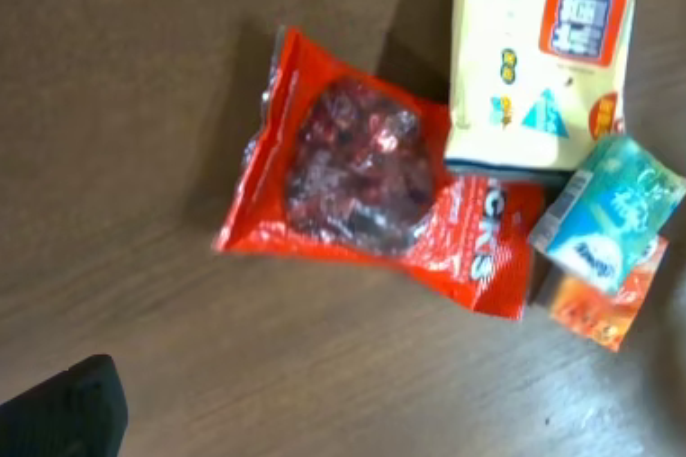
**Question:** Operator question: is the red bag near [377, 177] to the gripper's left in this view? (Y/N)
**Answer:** Y

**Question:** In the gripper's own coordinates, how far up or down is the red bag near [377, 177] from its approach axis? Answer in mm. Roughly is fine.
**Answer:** 56 mm down

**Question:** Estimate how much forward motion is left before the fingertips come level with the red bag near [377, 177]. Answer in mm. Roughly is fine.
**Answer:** 190 mm

